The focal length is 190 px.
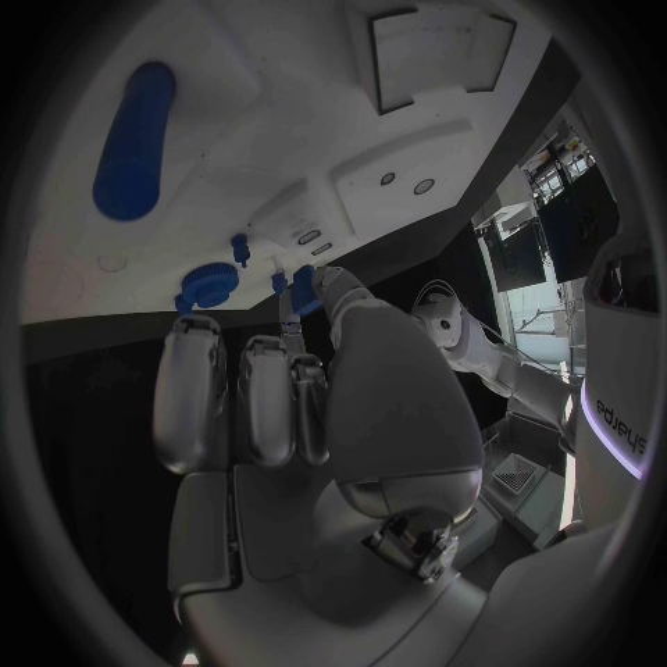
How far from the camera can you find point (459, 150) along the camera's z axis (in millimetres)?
106

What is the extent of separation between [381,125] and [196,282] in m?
0.180

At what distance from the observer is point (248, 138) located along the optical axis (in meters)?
0.069

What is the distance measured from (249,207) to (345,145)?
0.074 meters

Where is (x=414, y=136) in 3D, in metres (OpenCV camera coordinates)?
(0.060, -0.110, 0.096)

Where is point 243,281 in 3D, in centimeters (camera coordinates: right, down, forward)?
(-10.9, -5.2, 22.2)

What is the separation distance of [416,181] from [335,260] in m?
0.164

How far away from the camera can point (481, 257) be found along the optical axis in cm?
109.0

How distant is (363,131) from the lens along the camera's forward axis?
0.088 metres

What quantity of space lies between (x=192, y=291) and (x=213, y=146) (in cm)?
12.5

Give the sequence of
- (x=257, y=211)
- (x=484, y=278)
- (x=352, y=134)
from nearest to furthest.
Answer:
(x=352, y=134)
(x=257, y=211)
(x=484, y=278)

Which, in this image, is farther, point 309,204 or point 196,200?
point 309,204

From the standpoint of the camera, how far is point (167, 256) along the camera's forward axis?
0.358 ft

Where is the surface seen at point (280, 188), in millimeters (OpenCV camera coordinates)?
(-34, -80, 112)

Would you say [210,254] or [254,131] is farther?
[210,254]

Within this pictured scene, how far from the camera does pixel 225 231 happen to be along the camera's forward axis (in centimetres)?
12.6

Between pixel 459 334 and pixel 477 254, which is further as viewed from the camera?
pixel 477 254

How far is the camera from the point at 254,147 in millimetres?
76

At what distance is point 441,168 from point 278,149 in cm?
14.2

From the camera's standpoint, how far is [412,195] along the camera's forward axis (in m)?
0.161

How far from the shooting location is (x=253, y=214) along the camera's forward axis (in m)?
0.125

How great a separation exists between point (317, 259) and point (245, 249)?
11.4 cm

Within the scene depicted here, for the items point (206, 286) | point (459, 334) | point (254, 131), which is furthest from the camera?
point (459, 334)
